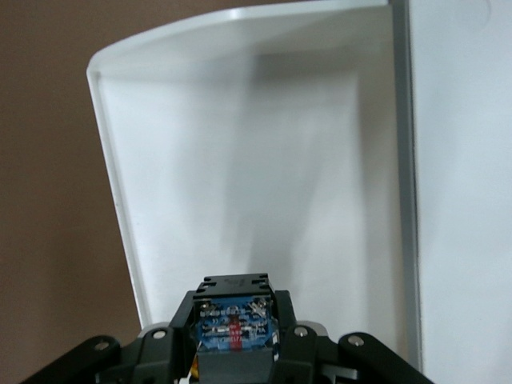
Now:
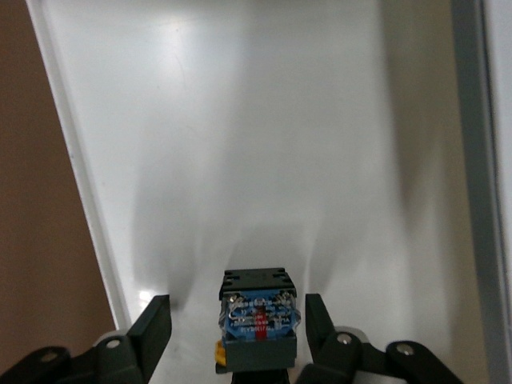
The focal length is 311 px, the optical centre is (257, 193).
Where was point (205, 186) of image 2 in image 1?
[218, 229]
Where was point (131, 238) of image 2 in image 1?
[158, 266]
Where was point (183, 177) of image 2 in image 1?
[202, 221]
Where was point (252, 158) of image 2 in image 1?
[256, 208]
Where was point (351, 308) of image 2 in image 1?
[325, 323]
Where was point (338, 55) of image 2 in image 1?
[326, 134]
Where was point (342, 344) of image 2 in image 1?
on the gripper
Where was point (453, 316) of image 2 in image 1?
[401, 330]
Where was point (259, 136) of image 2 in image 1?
[262, 192]
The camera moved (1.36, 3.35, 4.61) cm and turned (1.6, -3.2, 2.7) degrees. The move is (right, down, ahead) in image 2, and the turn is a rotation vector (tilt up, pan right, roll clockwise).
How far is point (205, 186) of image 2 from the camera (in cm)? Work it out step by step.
Match in image 1: (218, 229)
Lens distortion: small
Without the rotation = (218, 229) rotated by (-1.6, 3.2, -2.7) degrees = (237, 239)
Disparity in y = 239 - 186 = 53 px
Pixels from centre = 239 - 193 = 46 px
Depth = (focal length · move down - pixels from centre · move ahead) / disparity = (311 · 3.35 - 46 · 4.61) / 53 = (1041.85 - 212.06) / 53 = 829.79 / 53 = 15.7 cm
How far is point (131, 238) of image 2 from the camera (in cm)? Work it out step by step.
Match in image 1: (158, 266)
Lens distortion: small
Without the rotation = (158, 266) rotated by (-1.6, 3.2, -2.7) degrees = (180, 278)
Disparity in x = 180 - 131 = 49 px
Pixels from centre = 180 - 257 = -77 px
Depth = (focal length · move right - pixels from centre · move ahead) / disparity = (311 · 1.36 - (-77) · 4.61) / 49 = (422.96 - (-354.97)) / 49 = 777.93 / 49 = 15.9 cm
